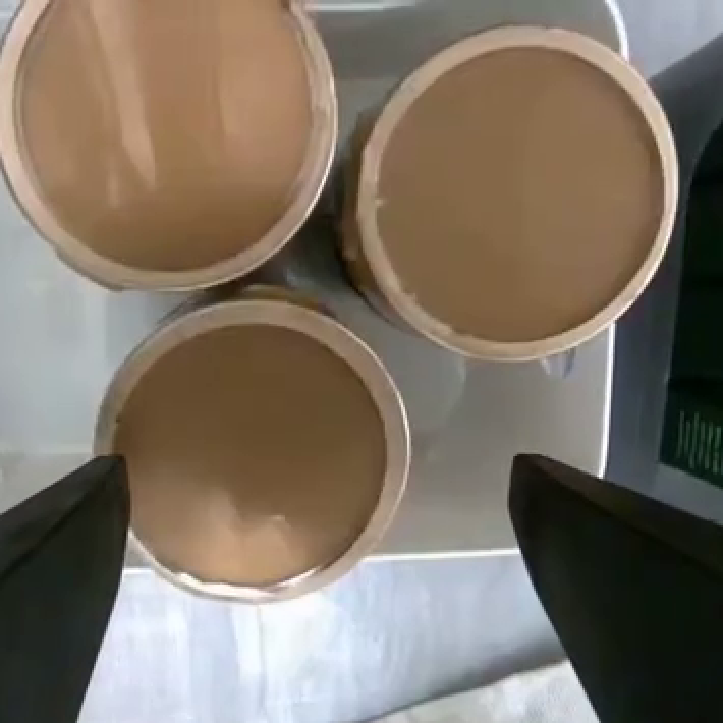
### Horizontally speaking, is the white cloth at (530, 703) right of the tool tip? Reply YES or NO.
YES

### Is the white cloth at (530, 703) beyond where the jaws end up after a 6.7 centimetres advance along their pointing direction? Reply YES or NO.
YES

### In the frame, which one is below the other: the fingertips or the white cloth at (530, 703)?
the white cloth at (530, 703)

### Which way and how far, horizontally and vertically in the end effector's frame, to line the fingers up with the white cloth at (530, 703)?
9.4 centimetres right, then 16.0 centimetres down

